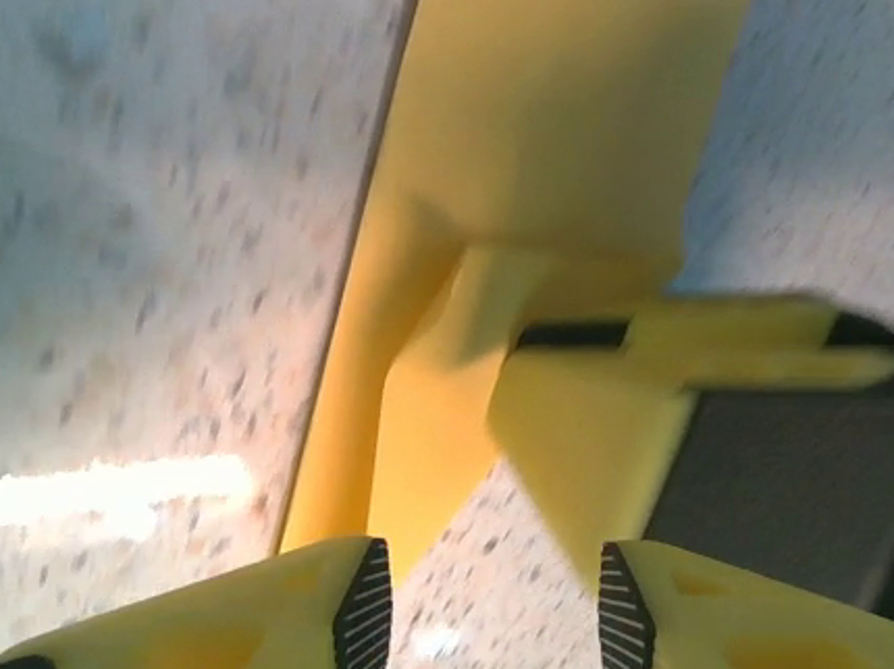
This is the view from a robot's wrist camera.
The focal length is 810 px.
What would it take, sideways and vertically, for the arm to point at the paper near (568, 52)? (in millimetres) Just the number. Positive means right and down.
[13, -41]
In gripper-forward terms, how far away is the paper near (568, 52) from the tips? (in millimetres) Just the number.
90
